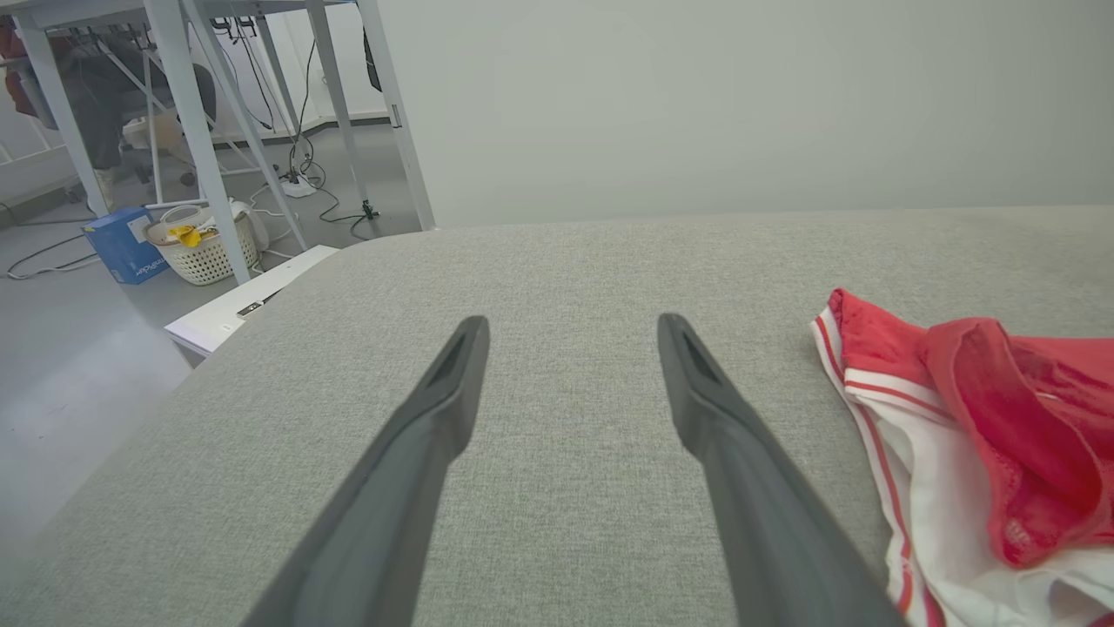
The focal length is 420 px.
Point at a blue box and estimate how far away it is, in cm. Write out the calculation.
Pixel: (133, 259)
Endpoints: (112, 212), (141, 281)
Span in the image = sqrt((141 - 112)^2 + (281 - 212)^2) = 75 px
Physical span: about 19.5 cm
Depth = focal length * physical span / span in the image = 420 * 19.5 / 75 = 109.2 cm
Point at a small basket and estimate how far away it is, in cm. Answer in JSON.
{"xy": [198, 262], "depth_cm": 104.7}
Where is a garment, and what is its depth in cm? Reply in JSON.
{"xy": [980, 406], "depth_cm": 15.9}
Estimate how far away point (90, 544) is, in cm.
19.4
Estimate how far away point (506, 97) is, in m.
0.583
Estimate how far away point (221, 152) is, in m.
2.106
